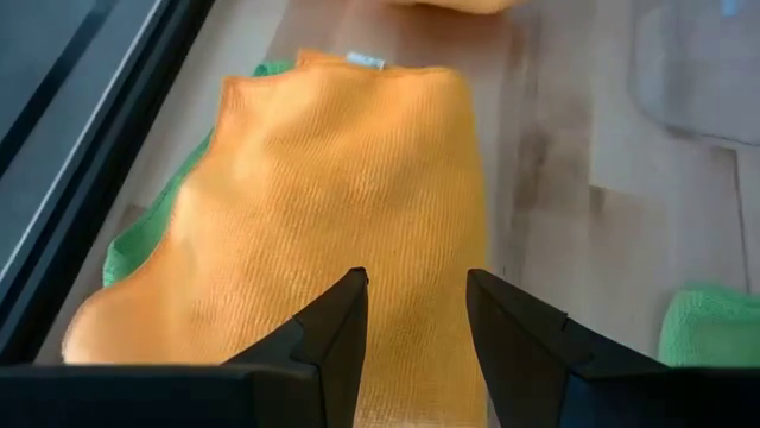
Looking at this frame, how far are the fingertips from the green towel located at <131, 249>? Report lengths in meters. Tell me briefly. 0.171m from the fingertips.
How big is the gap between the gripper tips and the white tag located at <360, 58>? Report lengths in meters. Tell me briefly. Close to 0.140m.
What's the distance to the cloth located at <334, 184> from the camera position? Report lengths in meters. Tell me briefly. Around 0.158m.
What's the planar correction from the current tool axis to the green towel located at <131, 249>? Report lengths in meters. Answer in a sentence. Shift 0.144m left and 0.029m down.
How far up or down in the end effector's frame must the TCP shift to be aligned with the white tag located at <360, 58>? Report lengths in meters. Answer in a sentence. You'd move 0.065m up.
